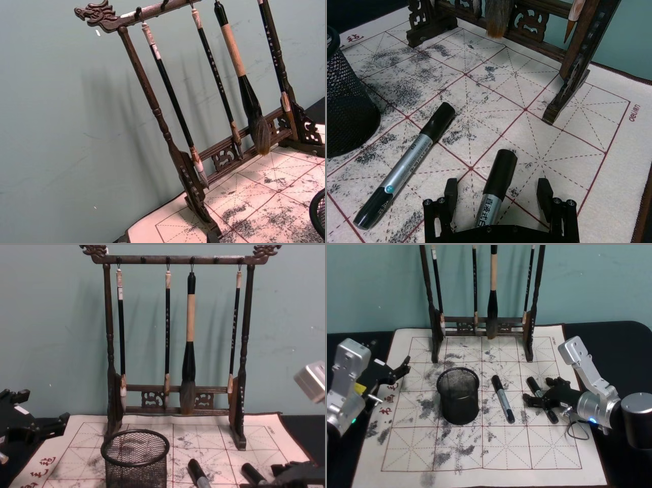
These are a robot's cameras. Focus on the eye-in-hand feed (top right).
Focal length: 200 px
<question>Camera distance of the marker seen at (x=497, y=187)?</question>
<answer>About 0.167 meters from the camera.</answer>
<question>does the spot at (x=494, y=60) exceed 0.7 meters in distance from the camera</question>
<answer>No</answer>
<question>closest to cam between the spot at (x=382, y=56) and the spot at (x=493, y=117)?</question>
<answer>Should be the spot at (x=493, y=117).</answer>
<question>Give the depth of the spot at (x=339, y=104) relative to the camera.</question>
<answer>Approximately 0.172 meters.</answer>
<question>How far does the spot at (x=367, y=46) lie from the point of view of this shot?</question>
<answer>Somewhere near 0.323 meters.</answer>
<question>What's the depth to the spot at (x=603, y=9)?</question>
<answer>I'd say 0.167 meters.</answer>
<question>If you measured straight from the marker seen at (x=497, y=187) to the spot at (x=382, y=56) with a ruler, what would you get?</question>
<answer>Straight line: 0.272 meters.</answer>
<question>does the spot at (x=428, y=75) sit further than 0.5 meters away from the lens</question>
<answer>No</answer>
